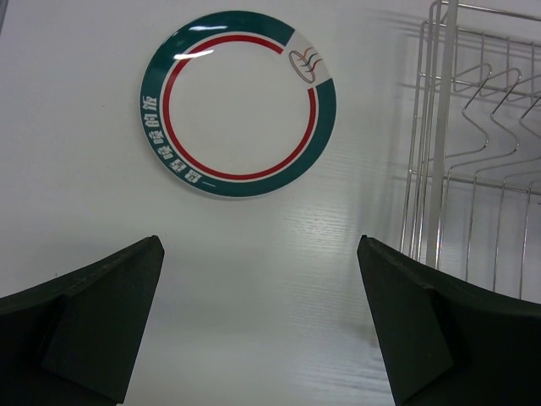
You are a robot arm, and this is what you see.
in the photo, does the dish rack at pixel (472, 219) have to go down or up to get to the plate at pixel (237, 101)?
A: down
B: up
B
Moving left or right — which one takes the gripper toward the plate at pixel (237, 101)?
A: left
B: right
A
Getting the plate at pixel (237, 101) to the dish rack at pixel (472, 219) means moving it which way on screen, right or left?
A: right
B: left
A
